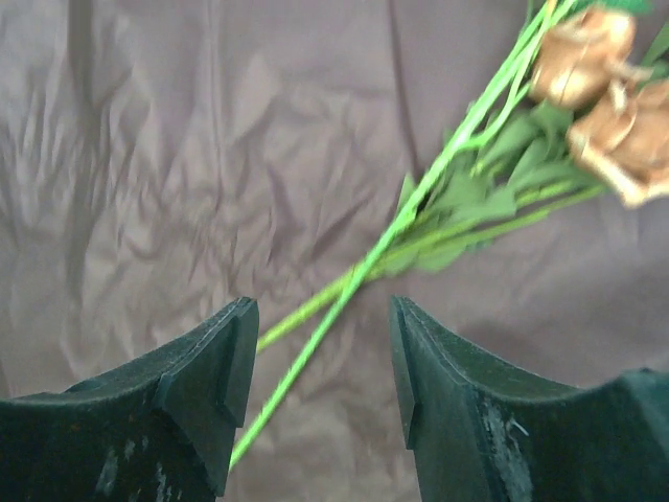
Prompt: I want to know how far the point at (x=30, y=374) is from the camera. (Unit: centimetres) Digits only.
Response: 28.1

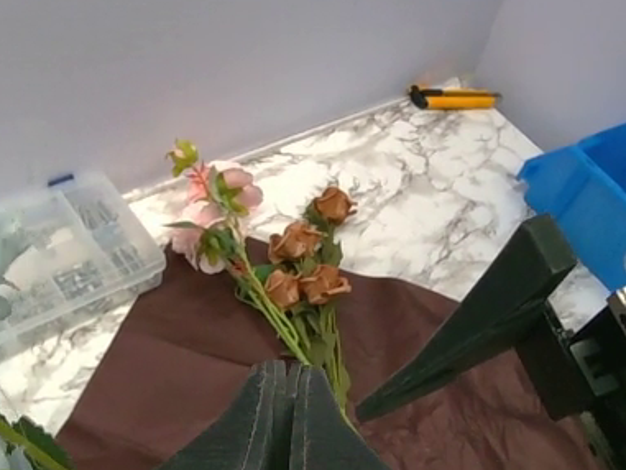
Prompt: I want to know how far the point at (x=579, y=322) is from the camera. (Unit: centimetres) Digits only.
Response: 73.7

